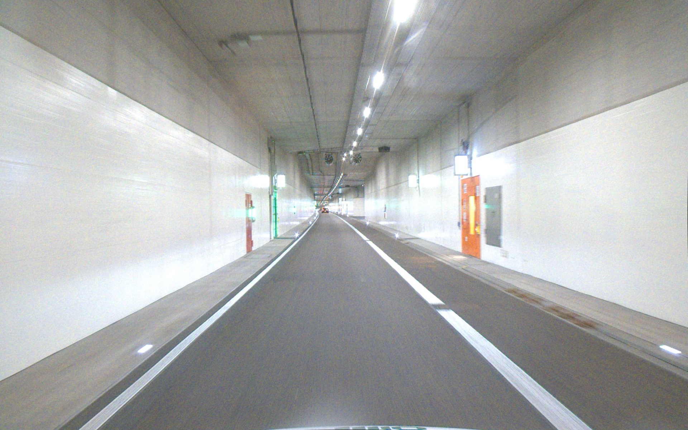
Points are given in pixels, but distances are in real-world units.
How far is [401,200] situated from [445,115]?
49.3 feet

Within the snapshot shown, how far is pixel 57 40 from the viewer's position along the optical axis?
620 cm

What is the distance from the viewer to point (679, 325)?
7.48 meters

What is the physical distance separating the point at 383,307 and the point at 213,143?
7.02 m

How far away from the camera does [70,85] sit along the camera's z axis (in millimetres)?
6478

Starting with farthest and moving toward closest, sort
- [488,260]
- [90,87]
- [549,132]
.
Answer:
[488,260], [549,132], [90,87]

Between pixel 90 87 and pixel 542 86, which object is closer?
pixel 90 87

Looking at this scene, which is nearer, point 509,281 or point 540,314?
point 540,314

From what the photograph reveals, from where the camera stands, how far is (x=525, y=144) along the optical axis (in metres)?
13.7

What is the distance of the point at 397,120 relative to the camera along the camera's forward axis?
24.1m

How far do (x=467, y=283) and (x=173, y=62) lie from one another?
7.19m

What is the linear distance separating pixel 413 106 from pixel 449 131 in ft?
7.56

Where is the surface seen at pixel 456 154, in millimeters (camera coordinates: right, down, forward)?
(3897, -1972, 21112)

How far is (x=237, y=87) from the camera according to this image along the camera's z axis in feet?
55.1

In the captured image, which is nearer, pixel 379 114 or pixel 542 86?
pixel 542 86

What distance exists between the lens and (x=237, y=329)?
295 inches

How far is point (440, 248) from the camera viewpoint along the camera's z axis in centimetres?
2230

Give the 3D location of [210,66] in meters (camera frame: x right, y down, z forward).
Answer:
(-3.37, -3.37, 14.08)

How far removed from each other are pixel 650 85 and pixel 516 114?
5.87 m

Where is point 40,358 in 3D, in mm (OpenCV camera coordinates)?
(-3046, 1379, 5697)

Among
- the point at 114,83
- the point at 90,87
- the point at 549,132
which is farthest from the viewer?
the point at 549,132

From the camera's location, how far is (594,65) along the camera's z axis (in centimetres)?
1003

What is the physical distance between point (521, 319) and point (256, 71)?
9.74 meters
